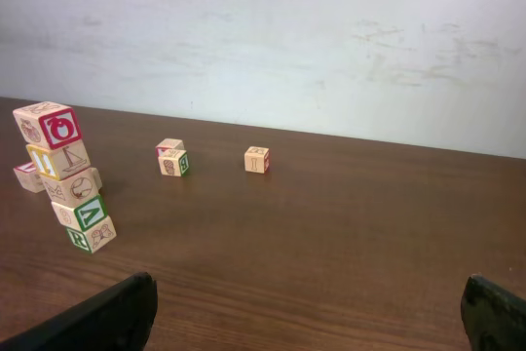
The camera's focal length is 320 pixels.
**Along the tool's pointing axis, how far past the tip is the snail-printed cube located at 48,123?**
approx. 18.0 centimeters

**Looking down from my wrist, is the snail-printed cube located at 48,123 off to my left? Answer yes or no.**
yes

